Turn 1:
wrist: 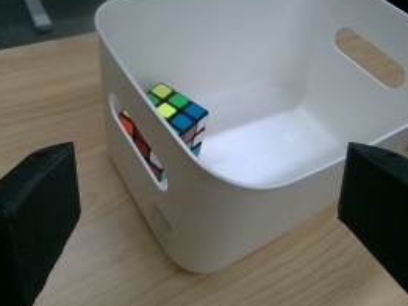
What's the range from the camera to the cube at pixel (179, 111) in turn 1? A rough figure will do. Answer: approximately 12 in
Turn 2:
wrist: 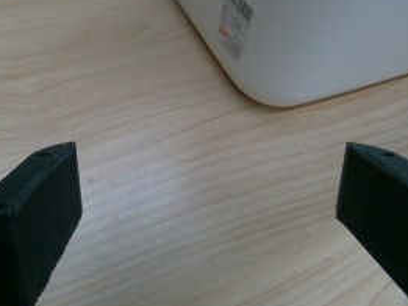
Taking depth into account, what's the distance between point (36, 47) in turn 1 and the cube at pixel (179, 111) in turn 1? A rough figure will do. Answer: approximately 9 in
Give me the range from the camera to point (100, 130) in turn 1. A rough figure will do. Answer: approximately 14 in
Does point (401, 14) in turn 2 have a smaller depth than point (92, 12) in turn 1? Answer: yes
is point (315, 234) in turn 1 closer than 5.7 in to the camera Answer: no
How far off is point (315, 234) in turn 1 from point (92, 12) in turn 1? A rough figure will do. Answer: approximately 62 in
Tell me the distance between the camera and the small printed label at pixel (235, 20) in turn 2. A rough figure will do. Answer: approximately 7 in
